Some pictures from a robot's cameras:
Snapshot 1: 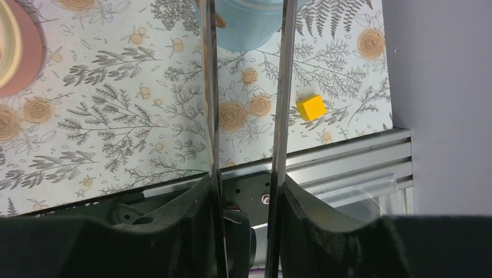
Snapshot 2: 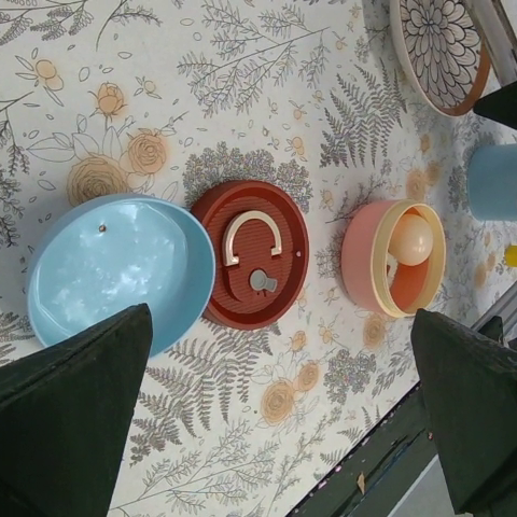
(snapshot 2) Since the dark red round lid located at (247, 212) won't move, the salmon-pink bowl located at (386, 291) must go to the left in the image to meet it.
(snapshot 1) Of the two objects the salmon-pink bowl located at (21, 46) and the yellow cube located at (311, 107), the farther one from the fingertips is the salmon-pink bowl.
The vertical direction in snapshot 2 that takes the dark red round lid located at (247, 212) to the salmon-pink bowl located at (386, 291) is down.
